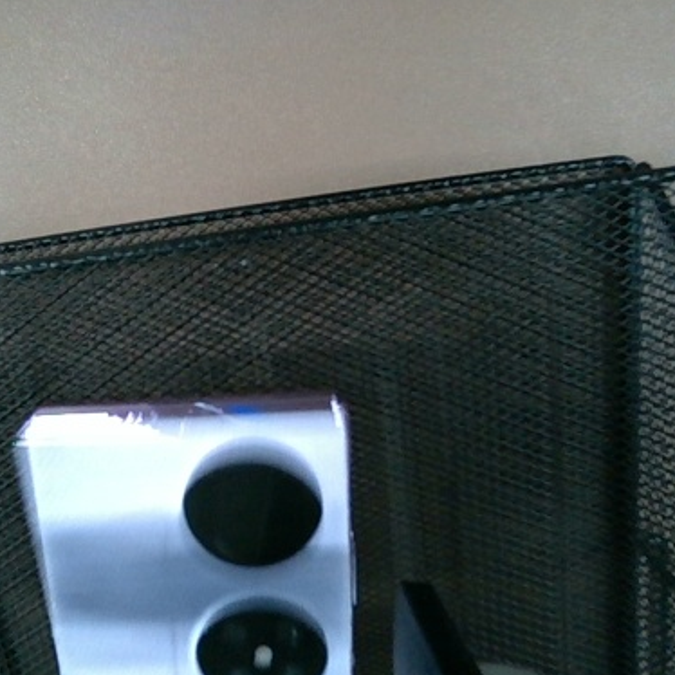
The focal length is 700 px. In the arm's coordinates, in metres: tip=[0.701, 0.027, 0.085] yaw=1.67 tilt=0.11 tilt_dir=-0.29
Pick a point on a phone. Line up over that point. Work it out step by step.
Phone: pixel (120, 587)
Spot straight below the gripper: (196, 598)
Gap right in the picture ~ -0.018 m
Gap up in the picture ~ 0.003 m
Picture right, in the arm's axes = (cos(yaw), sin(yaw)) = (cos(1.67), sin(1.67)) = (-0.099, 0.995)
Picture up, in the arm's axes = (-sin(yaw), cos(yaw)) = (-0.995, -0.099)
Move = gap right * picture right + gap up * picture up = -0.018 * (-0.099, 0.995) + 0.003 * (-0.995, -0.099) = (-0.001, -0.018) m
Target = tip + move = (0.701, 0.027) + (-0.001, -0.018) = (0.700, 0.009) m
Length of the move = sqrt((-0.001)**2 + (-0.018)**2) = 0.018 m
Lined up to begin with (within 0.02 m)? 0.018 < 0.02, so yes
